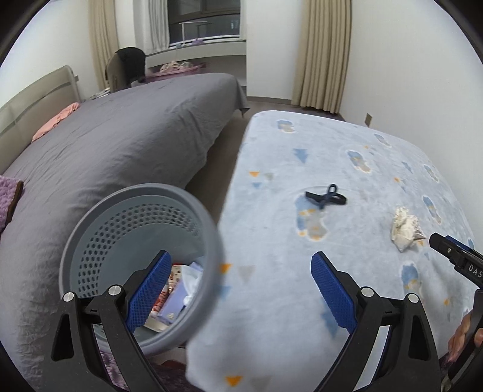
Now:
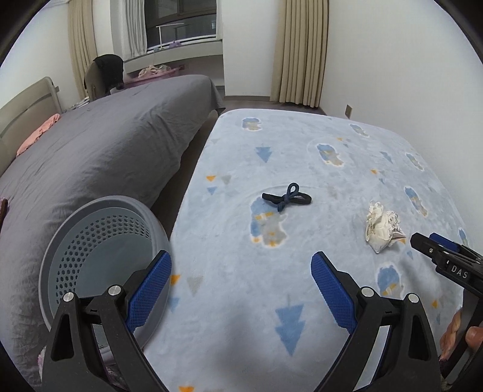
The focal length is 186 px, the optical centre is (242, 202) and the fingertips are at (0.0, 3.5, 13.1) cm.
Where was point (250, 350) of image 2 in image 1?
[297, 337]
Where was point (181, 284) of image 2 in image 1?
[232, 272]
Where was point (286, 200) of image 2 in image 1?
[326, 199]
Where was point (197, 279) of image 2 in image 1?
[248, 268]
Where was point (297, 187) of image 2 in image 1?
[335, 188]
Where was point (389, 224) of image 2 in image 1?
[412, 226]
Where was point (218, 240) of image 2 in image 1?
[267, 232]
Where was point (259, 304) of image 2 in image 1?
[307, 292]
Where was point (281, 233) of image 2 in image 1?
[323, 228]
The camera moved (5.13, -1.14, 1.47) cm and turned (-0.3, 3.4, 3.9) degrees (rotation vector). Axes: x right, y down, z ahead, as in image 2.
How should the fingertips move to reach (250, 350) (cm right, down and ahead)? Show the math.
Match in image 1: (297, 337)
Lens distortion: too large to triangulate
Depth by eye ≈ 14.0 cm
Right of the camera ≈ 0.8 cm
Down from the camera ≈ 14.7 cm
Offset = (right, down, depth) - fingertips = (0.8, 14.7, 14.0) - (0.0, 3.5, 13.1) = (0.8, 11.2, 0.9) cm
Between the fingers? no
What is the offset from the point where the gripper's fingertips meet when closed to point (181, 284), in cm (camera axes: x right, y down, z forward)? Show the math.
Match in image 1: (232, 272)
Lens distortion: too large to triangulate
Depth by eye ≈ 18.8 cm
Right of the camera ≈ -6.9 cm
Down from the camera ≈ 9.3 cm
Offset = (right, down, depth) - fingertips = (-6.9, 9.3, 18.8) - (0.0, 3.5, 13.1) = (-6.9, 5.8, 5.7) cm
Between the fingers? no
